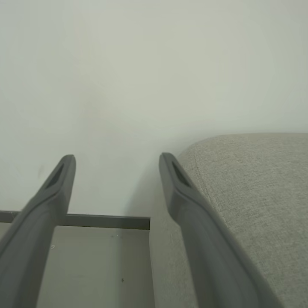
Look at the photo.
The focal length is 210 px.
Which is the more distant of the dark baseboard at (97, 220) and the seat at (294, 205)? The dark baseboard.
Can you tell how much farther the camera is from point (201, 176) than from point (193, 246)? 19.8 cm.
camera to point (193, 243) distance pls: 7.4 cm.
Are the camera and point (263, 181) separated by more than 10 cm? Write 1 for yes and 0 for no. 1
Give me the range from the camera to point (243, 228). 20.7 cm.
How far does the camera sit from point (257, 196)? 22.8 cm.
